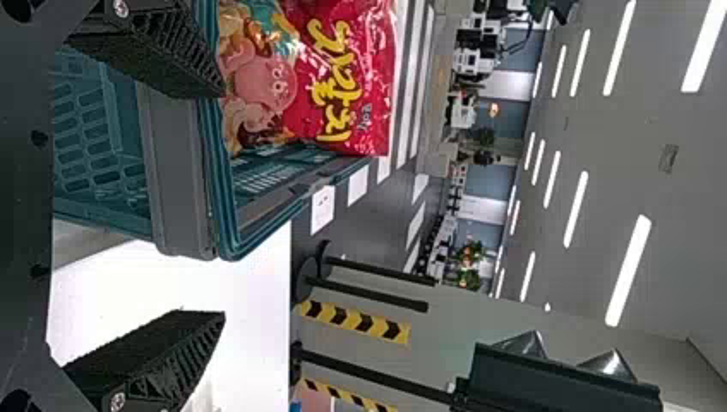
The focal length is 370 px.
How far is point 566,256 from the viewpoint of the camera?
5901 millimetres

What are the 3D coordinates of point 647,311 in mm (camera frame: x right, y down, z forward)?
(2478, 938, 3218)

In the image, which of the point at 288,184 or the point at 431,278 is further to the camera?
the point at 431,278

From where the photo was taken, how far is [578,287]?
5.095 metres

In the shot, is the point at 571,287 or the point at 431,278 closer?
the point at 431,278

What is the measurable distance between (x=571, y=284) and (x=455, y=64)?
537.2cm

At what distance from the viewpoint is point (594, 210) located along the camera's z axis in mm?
5083

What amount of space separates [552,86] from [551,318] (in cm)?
894.4

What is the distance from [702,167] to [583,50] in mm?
5421

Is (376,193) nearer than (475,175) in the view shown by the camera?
Yes

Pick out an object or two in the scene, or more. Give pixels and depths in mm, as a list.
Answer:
- red bag (318, 78): 356 mm

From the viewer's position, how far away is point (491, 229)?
14.075 meters

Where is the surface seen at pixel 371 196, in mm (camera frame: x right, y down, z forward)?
(82, -85, 4052)

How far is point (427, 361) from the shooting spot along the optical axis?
246.8cm

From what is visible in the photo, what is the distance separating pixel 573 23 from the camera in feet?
28.245

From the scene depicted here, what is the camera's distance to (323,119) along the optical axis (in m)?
0.372

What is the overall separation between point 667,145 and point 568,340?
2191 mm

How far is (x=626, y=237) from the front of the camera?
12.790ft
